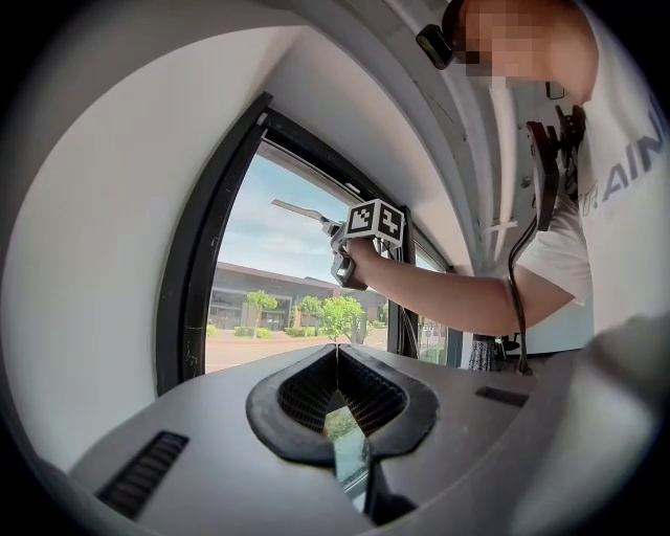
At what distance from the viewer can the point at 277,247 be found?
463 mm

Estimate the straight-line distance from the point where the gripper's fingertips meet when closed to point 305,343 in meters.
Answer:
0.426

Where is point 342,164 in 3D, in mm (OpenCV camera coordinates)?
(26, -402, 556)

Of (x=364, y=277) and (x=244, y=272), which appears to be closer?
(x=364, y=277)

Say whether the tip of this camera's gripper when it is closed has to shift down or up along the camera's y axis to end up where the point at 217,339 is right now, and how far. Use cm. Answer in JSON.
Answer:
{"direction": "down", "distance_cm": 12.1}

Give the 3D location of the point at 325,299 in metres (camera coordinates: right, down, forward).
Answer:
(-0.040, 0.115, 0.554)

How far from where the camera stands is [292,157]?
522 mm

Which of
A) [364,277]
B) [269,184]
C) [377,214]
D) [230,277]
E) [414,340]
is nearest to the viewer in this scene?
[377,214]

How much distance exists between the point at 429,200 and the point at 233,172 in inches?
38.09

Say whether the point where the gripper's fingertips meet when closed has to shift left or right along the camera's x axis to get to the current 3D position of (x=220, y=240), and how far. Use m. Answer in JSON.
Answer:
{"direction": "left", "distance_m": 0.241}

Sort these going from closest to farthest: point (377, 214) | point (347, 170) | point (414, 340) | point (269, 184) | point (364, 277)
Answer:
point (377, 214) < point (364, 277) < point (269, 184) < point (347, 170) < point (414, 340)

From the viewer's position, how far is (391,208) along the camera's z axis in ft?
0.832

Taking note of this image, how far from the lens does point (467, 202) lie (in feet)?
3.552

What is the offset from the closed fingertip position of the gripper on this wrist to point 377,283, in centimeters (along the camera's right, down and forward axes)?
(6.8, -2.5, 17.6)

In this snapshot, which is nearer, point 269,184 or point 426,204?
point 269,184

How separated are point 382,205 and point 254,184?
407mm

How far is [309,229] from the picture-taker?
549mm

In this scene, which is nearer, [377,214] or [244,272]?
[377,214]

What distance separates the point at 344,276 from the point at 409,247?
67.7 centimetres

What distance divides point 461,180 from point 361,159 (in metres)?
0.842

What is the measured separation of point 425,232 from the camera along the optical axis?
1.210 meters

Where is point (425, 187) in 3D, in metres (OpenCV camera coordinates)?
(0.479, -0.428, 0.732)

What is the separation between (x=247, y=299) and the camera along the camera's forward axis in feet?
1.255

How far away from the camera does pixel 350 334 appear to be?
61.0 cm

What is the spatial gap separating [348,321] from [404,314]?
13.12 inches

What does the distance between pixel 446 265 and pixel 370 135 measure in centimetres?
199.5

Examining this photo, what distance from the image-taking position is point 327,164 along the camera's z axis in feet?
1.649
